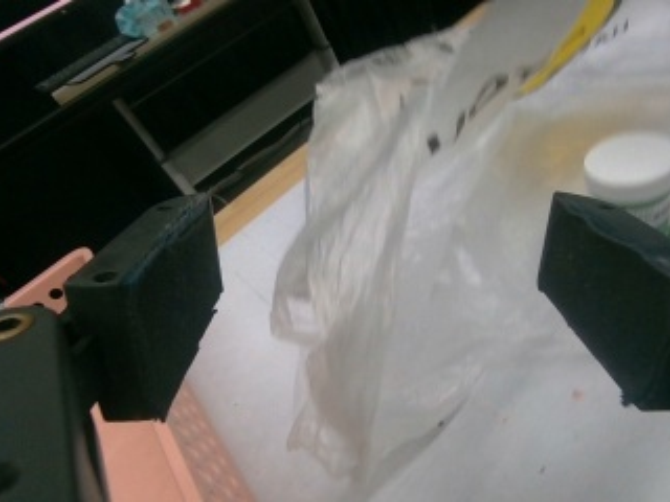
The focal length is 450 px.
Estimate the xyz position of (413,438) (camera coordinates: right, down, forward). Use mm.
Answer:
(38, 90, 216)

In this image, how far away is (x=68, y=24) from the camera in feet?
4.452

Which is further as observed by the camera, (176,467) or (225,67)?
(225,67)

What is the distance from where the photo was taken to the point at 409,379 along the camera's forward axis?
239mm

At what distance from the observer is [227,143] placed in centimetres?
168.3

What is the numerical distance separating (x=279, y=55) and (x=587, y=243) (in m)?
1.782

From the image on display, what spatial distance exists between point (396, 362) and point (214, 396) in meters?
0.122

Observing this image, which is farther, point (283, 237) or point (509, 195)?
point (283, 237)

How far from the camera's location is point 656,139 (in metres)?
0.206

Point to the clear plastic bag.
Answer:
(386, 272)

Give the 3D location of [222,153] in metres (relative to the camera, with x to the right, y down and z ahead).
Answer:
(-0.409, -0.357, 1.683)

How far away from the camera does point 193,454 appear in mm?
197

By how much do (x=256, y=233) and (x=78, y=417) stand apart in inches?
14.12

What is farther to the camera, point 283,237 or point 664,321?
point 283,237

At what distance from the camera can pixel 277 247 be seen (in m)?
0.382

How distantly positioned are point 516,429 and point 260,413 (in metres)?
0.143

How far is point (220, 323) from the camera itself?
13.47 inches

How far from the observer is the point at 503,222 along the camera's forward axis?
283 millimetres
